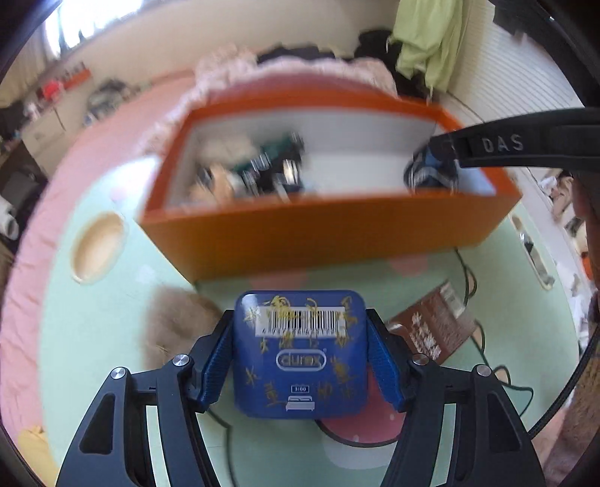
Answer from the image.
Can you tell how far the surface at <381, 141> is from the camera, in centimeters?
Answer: 21.4 cm.
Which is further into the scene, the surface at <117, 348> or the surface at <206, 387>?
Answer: The surface at <117, 348>.
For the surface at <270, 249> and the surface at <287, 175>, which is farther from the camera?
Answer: The surface at <287, 175>.
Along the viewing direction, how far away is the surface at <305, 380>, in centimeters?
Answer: 8.9 cm.
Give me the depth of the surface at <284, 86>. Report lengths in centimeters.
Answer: 26.1 cm.
